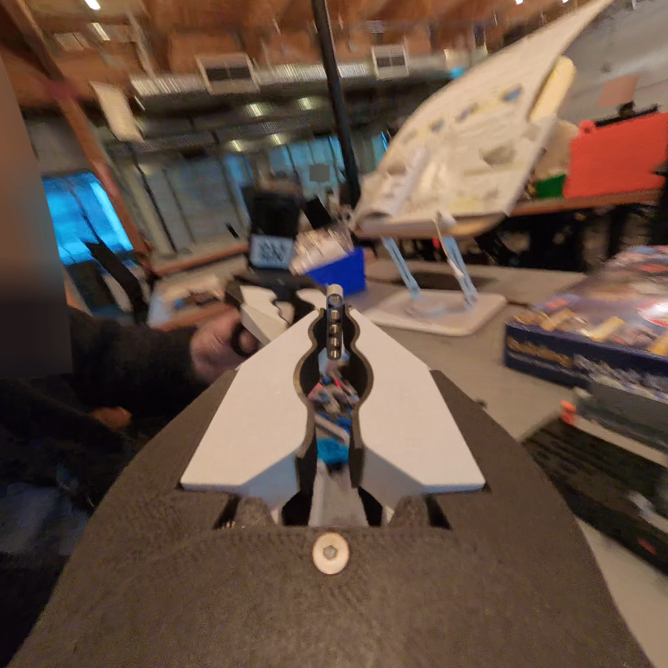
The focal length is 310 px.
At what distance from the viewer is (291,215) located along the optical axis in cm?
28.2

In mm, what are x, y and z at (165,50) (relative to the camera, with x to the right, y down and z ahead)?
(-2059, -3460, 3869)

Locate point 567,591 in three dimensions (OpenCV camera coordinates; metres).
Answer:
(0.037, 0.041, 0.048)

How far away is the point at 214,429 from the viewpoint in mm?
74

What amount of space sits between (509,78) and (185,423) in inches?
23.47

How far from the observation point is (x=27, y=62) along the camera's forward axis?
369.6 cm

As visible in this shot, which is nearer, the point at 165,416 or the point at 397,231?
the point at 165,416

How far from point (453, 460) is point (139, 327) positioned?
17.54 inches

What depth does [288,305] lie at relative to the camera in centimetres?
28.1

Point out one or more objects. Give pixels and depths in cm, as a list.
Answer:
- grey holed beam (334, 322): 13.6 cm
- white stand (444, 320): 52.4 cm
- blue bin (341, 270): 75.2 cm
- open instruction booklet (464, 139): 45.4 cm
- blue printed box (604, 330): 29.1 cm

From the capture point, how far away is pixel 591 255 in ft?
7.786

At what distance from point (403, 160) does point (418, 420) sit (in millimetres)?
553

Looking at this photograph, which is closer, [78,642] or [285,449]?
[78,642]

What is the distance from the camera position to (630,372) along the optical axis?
0.262 m

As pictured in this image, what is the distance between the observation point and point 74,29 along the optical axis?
359.4cm

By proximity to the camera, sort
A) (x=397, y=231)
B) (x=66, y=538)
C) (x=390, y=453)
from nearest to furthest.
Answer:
(x=390, y=453) → (x=66, y=538) → (x=397, y=231)

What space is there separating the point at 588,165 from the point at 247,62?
14.953ft

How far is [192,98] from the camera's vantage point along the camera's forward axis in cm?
418.6
